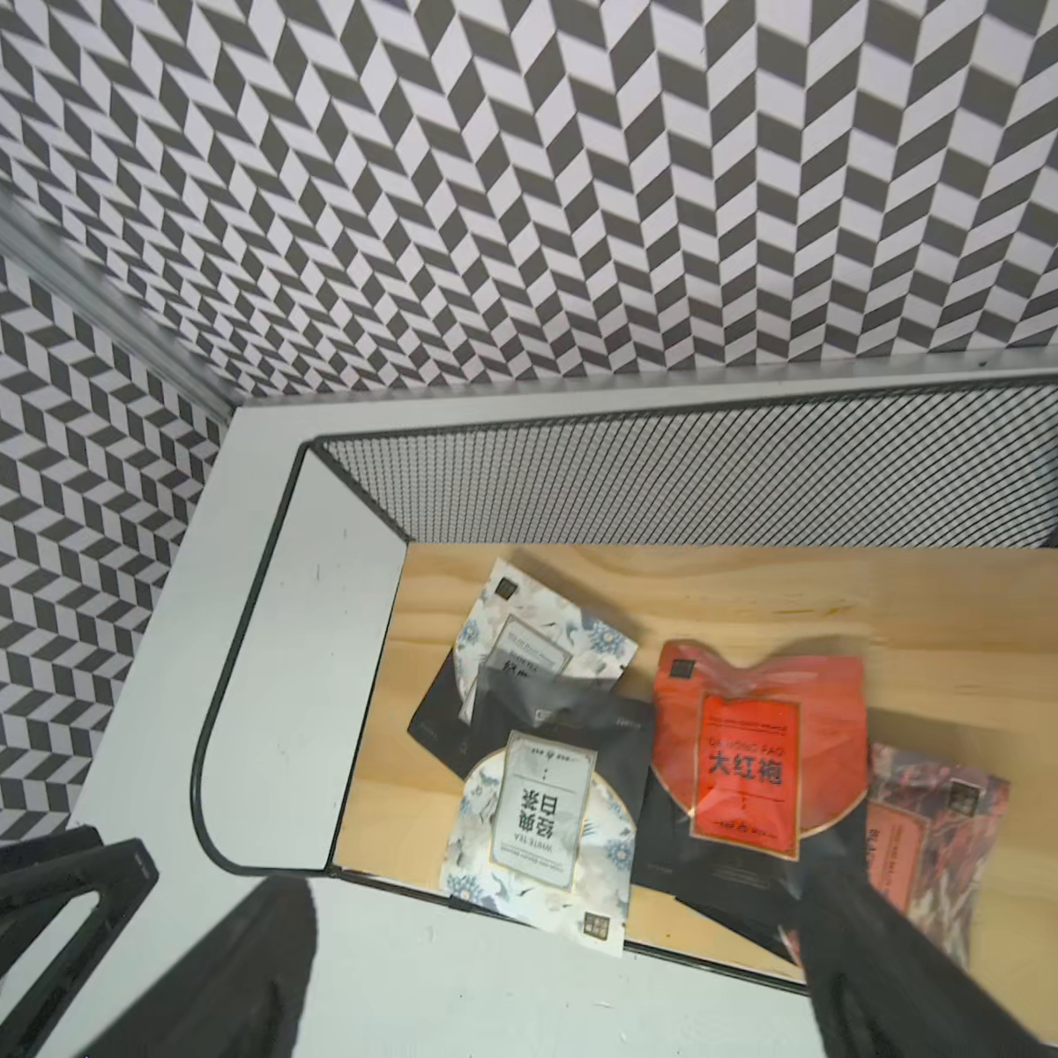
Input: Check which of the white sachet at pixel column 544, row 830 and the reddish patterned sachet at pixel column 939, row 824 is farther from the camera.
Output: The white sachet
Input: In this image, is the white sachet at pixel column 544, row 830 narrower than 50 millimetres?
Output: No
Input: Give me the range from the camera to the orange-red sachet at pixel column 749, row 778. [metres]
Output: 0.22 metres
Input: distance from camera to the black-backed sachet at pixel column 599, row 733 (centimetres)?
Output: 24 centimetres
